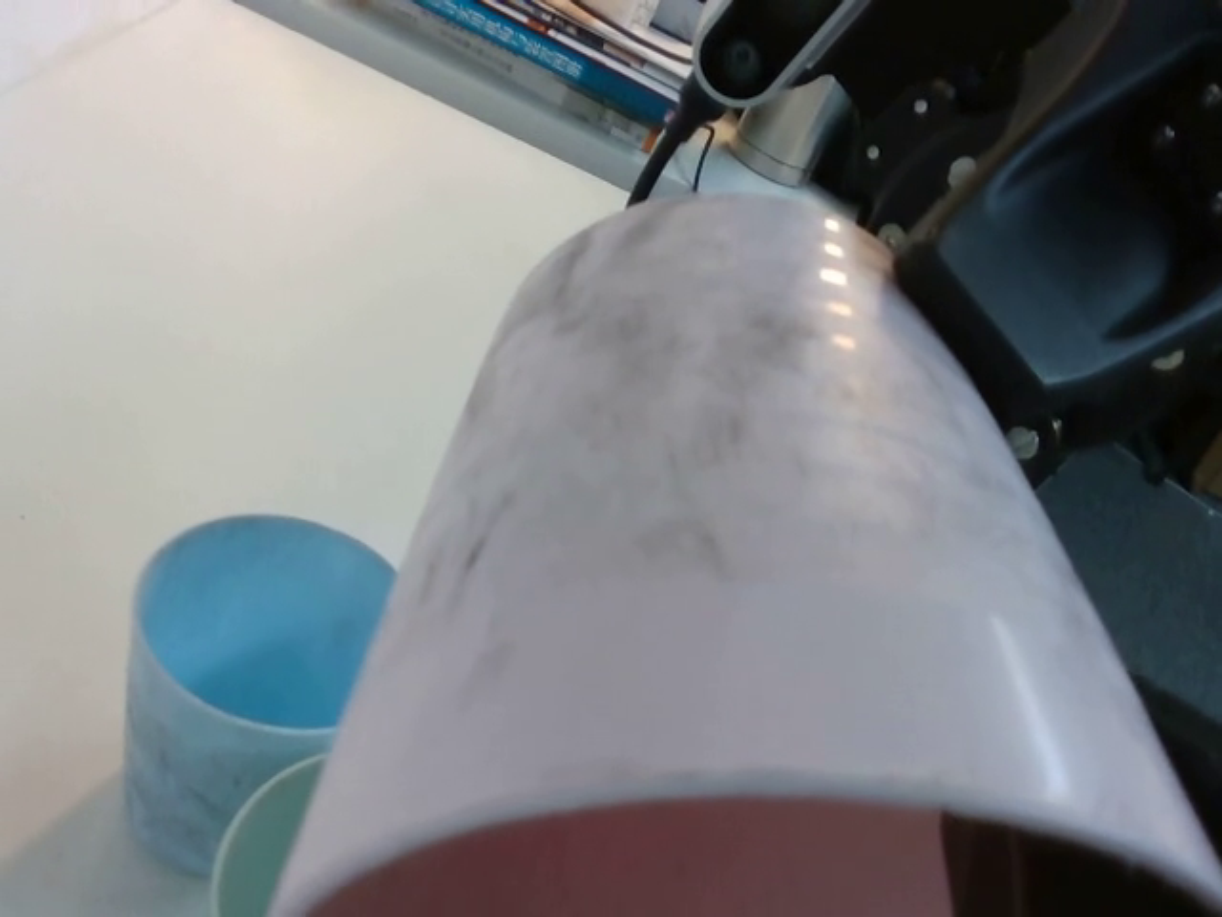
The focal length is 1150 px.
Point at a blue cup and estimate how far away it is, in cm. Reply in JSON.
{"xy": [249, 671], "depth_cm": 36.6}
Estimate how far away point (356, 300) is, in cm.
69.5
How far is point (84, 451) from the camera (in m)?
0.50
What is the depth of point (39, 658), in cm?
40.5
